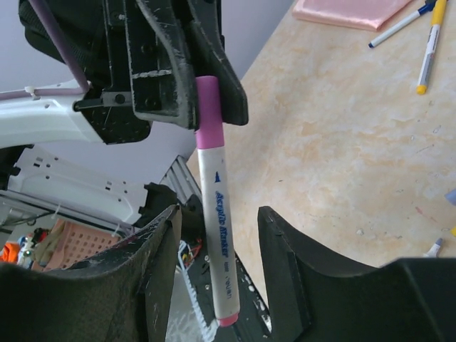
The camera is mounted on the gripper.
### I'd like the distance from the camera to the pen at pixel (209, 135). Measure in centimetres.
I'd estimate 11.8 cm.

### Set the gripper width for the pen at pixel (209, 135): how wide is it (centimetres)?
About 1.2 cm across.

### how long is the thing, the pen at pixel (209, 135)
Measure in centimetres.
Probably 11.7 cm.

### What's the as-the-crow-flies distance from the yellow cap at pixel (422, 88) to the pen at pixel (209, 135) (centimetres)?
34.5 cm

